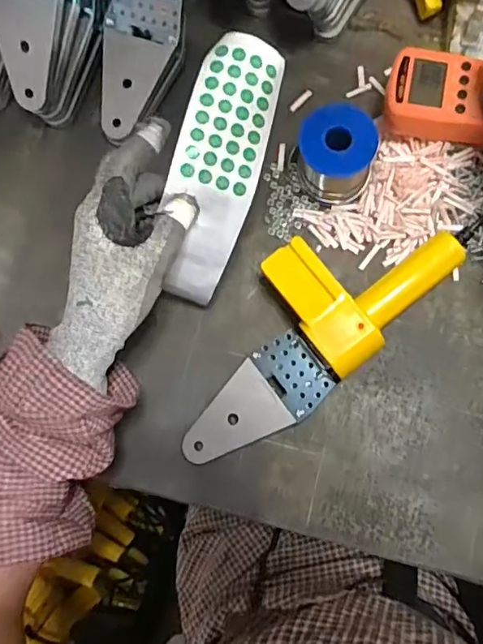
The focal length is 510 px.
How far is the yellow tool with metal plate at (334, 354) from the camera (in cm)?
43.1
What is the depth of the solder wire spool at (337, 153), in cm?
45.0
